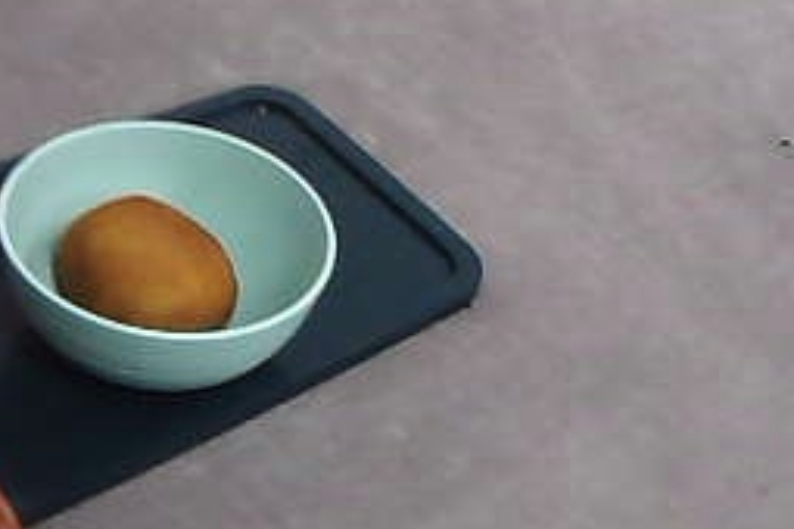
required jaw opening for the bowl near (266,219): 0.119 m.
